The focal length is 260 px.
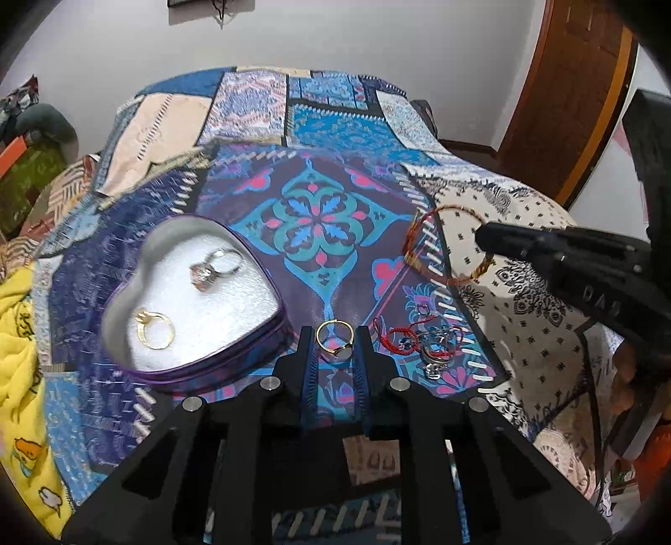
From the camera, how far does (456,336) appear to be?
0.513 feet

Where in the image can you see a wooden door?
(566, 105)

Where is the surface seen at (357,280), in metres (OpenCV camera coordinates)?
(0.014, 0.007, 0.165)

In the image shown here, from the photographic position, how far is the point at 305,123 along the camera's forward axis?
44.9 cm

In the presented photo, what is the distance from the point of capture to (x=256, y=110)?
17.02 inches

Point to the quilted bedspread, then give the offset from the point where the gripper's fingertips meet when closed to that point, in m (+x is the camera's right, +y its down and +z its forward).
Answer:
(319, 222), offset (-0.012, -0.068, 0.051)

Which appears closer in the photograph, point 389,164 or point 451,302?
point 451,302

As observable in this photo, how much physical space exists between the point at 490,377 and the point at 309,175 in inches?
8.03

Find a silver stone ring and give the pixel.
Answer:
(212, 271)

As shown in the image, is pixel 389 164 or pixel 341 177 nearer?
pixel 341 177

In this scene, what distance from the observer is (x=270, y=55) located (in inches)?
35.28

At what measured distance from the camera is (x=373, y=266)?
0.172 metres

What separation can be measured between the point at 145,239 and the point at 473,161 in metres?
2.071

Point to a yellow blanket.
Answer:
(17, 336)

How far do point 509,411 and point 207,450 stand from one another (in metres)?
0.159

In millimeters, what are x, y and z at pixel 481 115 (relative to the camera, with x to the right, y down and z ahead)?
(1098, -1170, 1454)

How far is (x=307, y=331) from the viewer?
0.110 meters

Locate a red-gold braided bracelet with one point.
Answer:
(445, 243)

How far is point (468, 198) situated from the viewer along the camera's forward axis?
230 millimetres

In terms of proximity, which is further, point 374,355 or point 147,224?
point 147,224

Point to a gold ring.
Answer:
[153, 331]

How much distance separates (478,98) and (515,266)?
6.120ft

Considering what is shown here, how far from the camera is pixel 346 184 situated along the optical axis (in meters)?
0.202
